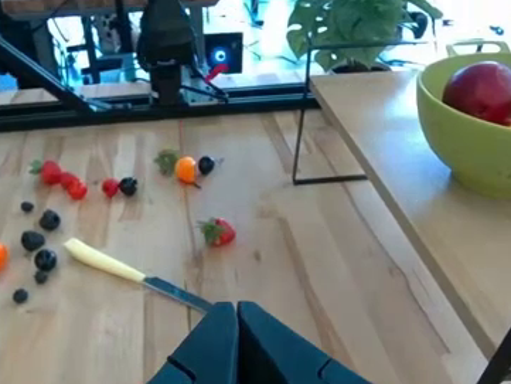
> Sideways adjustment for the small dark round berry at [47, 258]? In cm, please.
17.5 cm to the left.
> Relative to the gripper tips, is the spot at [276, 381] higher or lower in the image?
Lower.
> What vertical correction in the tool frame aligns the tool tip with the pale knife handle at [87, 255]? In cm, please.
13.2 cm down.
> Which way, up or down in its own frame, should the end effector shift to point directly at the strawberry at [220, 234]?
Down.
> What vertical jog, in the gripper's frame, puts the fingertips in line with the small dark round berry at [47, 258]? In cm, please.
13.1 cm down.
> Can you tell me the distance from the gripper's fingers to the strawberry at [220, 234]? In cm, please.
40.9 cm.
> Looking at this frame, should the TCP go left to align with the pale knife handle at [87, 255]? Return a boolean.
True
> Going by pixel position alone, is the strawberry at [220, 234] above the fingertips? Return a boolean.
True.
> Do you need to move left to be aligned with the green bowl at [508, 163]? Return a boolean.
False
